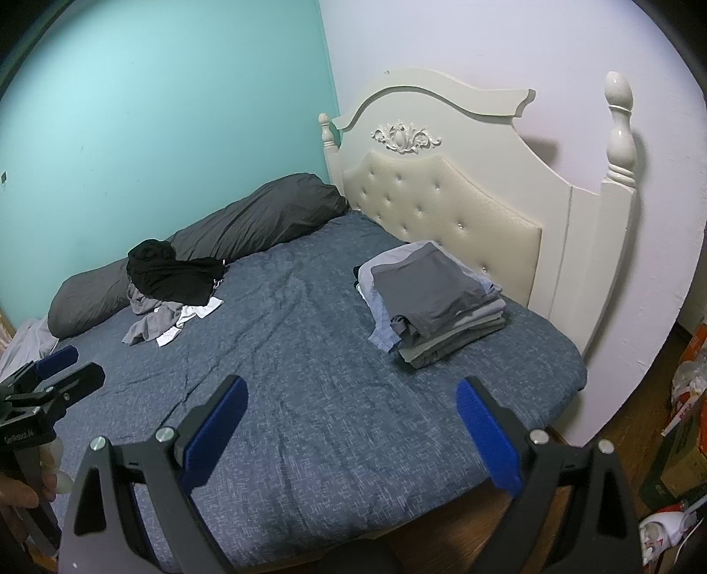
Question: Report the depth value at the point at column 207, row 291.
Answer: The camera is 38.3 in from the point at column 207, row 291.

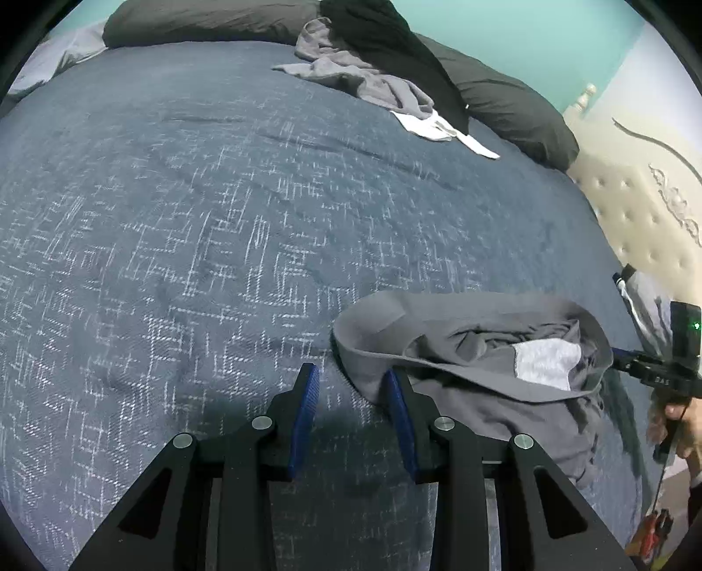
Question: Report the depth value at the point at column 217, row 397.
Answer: The camera is 4.0 in from the point at column 217, row 397.

